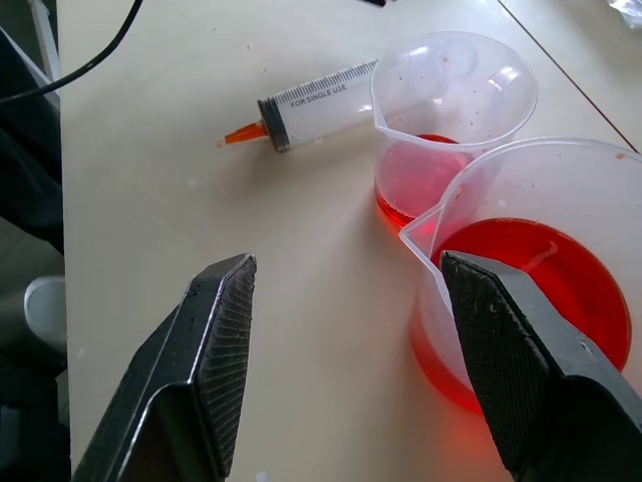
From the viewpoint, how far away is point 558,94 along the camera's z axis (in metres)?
0.29

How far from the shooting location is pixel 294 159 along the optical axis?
28.8 centimetres

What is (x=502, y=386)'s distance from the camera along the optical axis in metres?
0.07

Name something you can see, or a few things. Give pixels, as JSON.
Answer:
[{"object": "little red liquid", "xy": [421, 181]}]

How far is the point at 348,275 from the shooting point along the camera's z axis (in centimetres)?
24.4

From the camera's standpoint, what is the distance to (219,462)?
0.221 ft

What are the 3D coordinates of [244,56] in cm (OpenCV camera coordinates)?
(-6.0, -15.7, 33.8)

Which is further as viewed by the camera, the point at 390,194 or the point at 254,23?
the point at 254,23

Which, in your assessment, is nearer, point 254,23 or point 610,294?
point 610,294

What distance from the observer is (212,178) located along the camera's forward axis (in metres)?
0.29

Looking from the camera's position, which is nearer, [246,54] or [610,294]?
[610,294]

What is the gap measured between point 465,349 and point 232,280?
2.09 inches

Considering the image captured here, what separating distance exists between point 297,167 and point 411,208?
91mm

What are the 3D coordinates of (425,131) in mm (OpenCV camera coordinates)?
(76, -76, 274)

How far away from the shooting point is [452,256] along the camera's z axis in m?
0.10

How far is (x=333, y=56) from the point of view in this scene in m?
0.33

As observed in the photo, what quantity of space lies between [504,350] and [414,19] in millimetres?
350

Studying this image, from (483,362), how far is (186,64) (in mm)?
343
